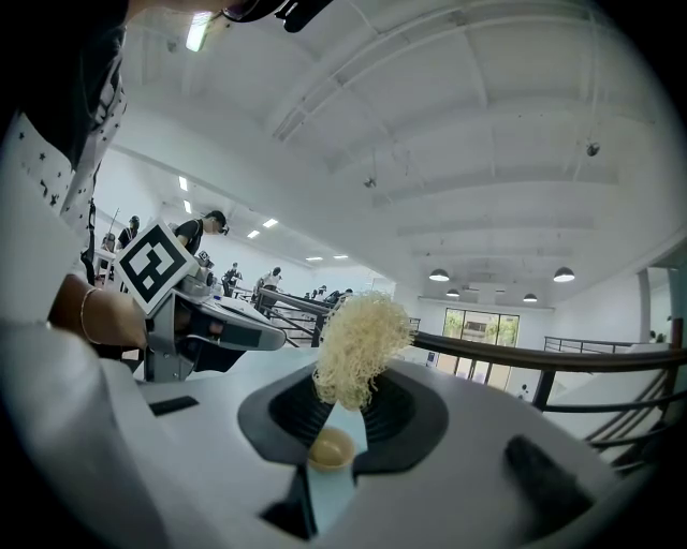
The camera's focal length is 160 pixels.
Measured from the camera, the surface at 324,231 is 11 feet away.
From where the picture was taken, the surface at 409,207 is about 13 feet away.
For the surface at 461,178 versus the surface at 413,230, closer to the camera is the surface at 461,178.
